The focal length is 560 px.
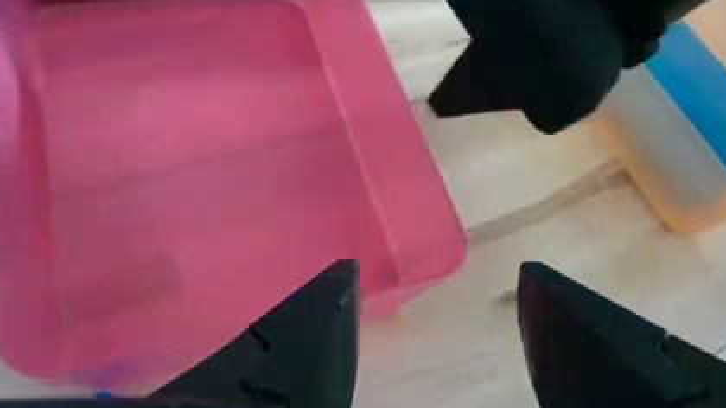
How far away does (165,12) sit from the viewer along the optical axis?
36.2cm

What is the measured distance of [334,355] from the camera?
0.079 metres

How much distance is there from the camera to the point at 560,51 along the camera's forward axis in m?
0.171

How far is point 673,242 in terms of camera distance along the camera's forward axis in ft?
1.301

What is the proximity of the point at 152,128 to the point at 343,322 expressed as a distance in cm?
27.4

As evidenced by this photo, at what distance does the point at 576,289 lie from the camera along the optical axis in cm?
9.0

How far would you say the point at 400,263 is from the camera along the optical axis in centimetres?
32.6

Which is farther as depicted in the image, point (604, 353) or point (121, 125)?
point (121, 125)

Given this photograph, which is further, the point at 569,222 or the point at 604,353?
the point at 569,222

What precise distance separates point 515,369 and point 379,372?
8.2cm

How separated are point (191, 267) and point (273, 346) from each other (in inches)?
9.32

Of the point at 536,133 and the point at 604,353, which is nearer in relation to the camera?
the point at 604,353

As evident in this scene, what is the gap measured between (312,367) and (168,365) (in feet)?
0.733

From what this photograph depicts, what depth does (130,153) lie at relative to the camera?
1.031ft

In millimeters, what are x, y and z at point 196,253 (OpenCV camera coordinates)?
(-87, 26, 299)

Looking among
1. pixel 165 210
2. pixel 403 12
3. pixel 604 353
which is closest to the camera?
pixel 604 353

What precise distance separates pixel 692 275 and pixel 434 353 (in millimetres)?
211

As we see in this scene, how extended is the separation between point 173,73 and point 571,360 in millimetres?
319

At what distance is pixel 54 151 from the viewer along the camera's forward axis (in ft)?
0.990

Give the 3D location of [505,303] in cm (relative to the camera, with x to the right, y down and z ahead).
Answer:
(8.7, 6.0, 33.8)

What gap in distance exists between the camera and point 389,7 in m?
0.424

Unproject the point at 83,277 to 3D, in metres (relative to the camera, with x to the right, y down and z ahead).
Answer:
(-0.135, 0.035, 0.278)

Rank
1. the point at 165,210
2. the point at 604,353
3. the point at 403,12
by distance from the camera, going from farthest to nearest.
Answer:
the point at 403,12, the point at 165,210, the point at 604,353
